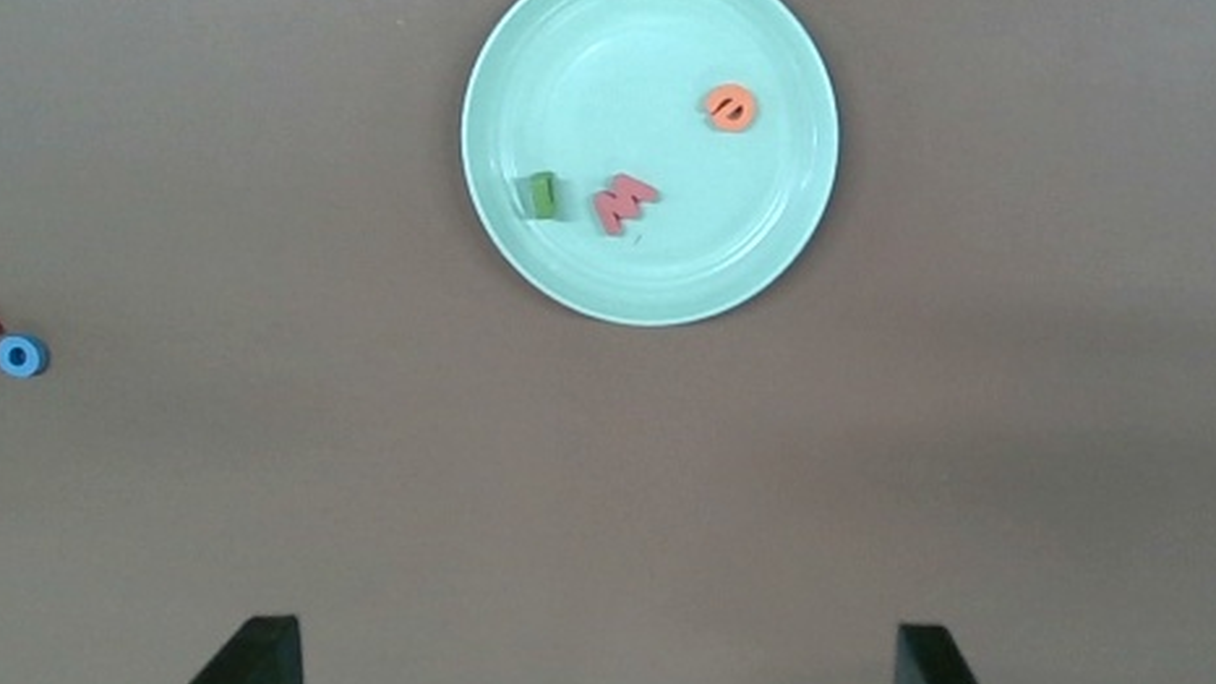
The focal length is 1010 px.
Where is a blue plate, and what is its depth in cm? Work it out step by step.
Pixel: (596, 77)
Edges: (463, 137), (836, 137)
Span in pixels = 836 − 463 = 373 px
Real span ≈ 19.7 cm
Depth = focal length × real span ÷ span in pixels = 1010 × 19.7 ÷ 373 = 53.3 cm
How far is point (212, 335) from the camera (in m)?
0.586
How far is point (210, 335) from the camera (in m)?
0.586
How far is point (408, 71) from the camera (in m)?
0.552
